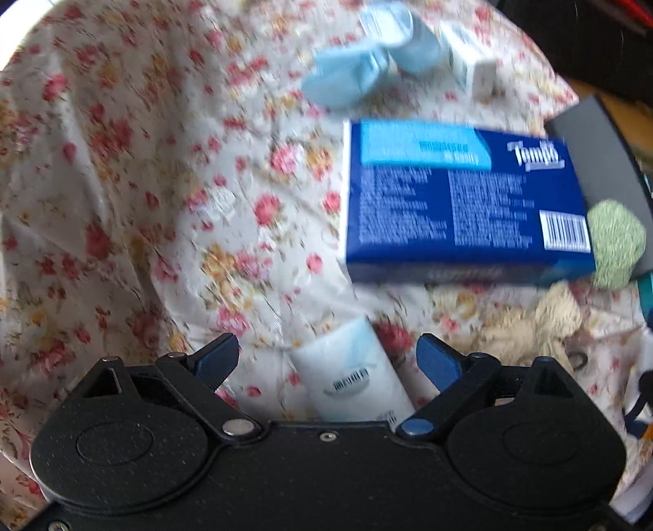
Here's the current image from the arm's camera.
Operator: Which one is less deep in the scene, pixel 298,92 or the white tube @ 351,380?
Robot: That's the white tube @ 351,380.
Operator: Tell me the distance between the camera and pixel 474,87.
Robot: Around 8.7 in.
Operator: Is pixel 220,29 further back in the scene than pixel 286,373? Yes or no?
Robot: Yes.
Operator: Find the depth of pixel 225,306.
Robot: Approximately 8.2 in.
Operator: I'd like the distance from the camera to pixel 356,129.
Robot: The camera is 6.7 in from pixel 356,129.
Operator: What is the Euclidean distance between the white tube @ 351,380 and pixel 356,129?
Robot: Just about 5.7 in.
Operator: What distance separates pixel 277,292 from the camera?
Robot: Its depth is about 8.2 in.
